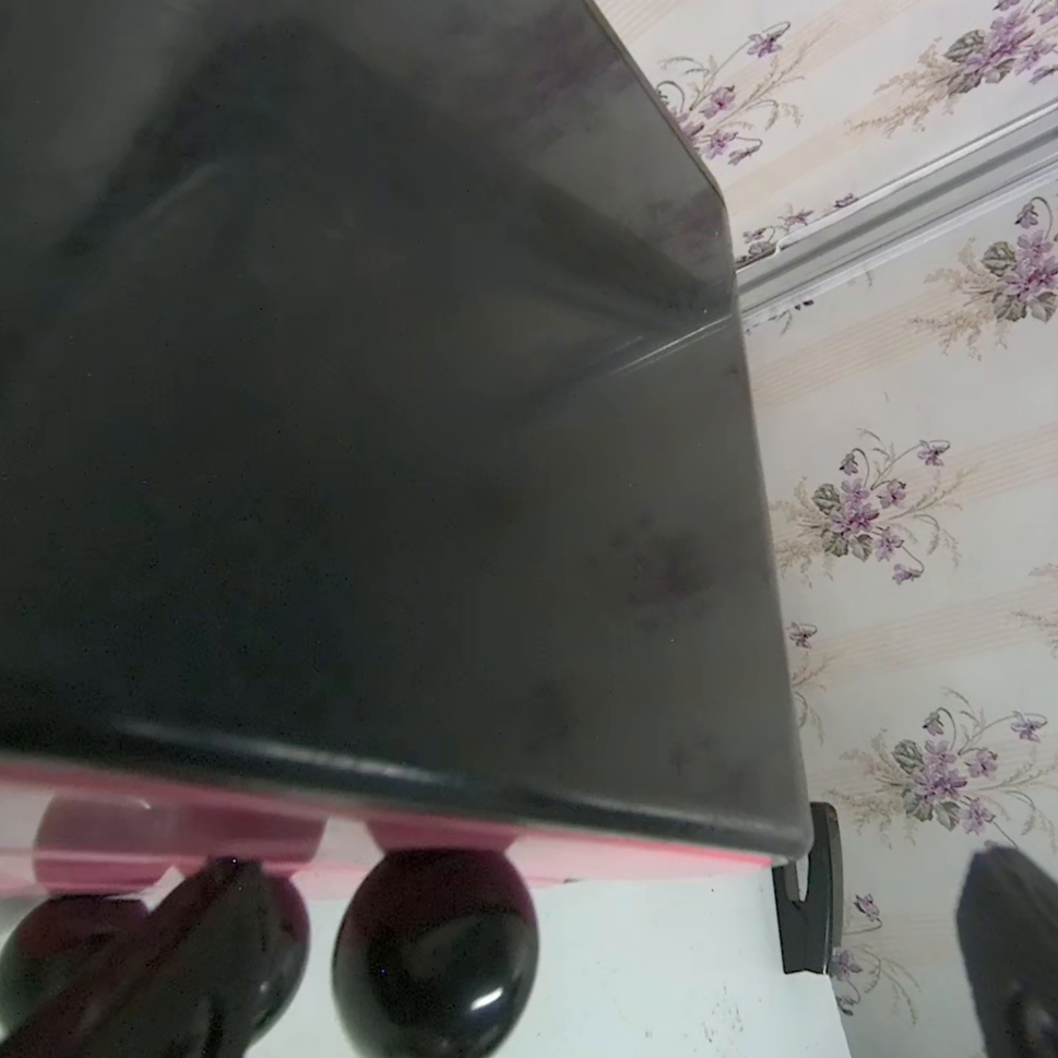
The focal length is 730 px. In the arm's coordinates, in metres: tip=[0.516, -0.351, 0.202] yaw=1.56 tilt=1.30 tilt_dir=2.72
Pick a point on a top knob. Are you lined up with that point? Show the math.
Top knob: pixel (437, 960)
Spot straight below the gripper: (480, 902)
Error right in the picture ~ -0.004 m
Error up in the picture ~ -0.007 m
Picture right, in the arm's axes = (cos(yaw), sin(yaw)) = (cos(1.56), sin(1.56)) = (0.011, 1.000)
Picture up, in the arm's axes = (-sin(yaw), cos(yaw)) = (-1.000, 0.011)
Move = error right * picture right + error up * picture up = -0.004 * (0.011, 1.000) + (-0.007) * (-1.000, 0.011) = (0.007, -0.004) m
New position = tip + move = (0.516, -0.351) + (0.007, -0.004) = (0.523, -0.355) m
Length of the move = sqrt(0.007**2 + (-0.004)**2) = 0.008 m
Lined up (within 0.02 m)? 0.008 < 0.02, so yes
